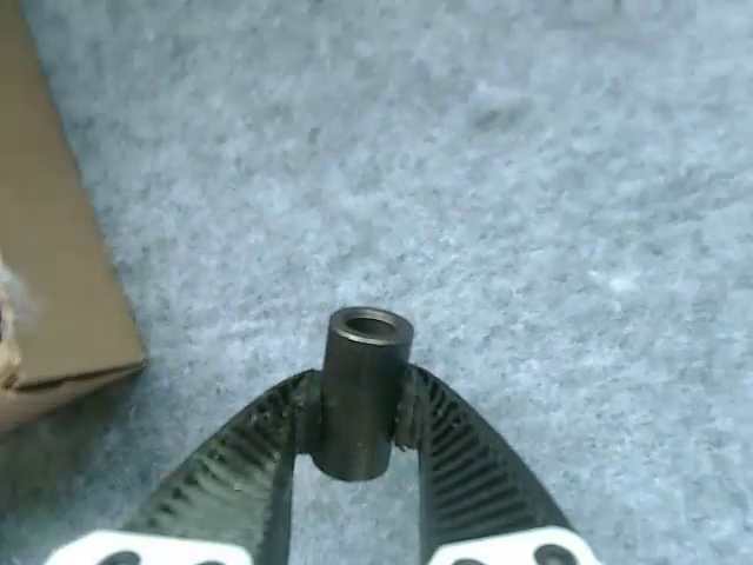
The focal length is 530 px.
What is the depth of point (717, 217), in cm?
13.8
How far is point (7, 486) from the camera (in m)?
0.177
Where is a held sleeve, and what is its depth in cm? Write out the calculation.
Location: (359, 406)
Endpoints: (340, 480), (377, 308)
Size in the image = √((377 - 340)² + (480 - 308)²) = 176 px
Real size ≈ 3.8 cm
Depth = focal length × real size / size in the image = 530 × 3.8 / 176 = 11.4 cm
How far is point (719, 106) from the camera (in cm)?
13.9
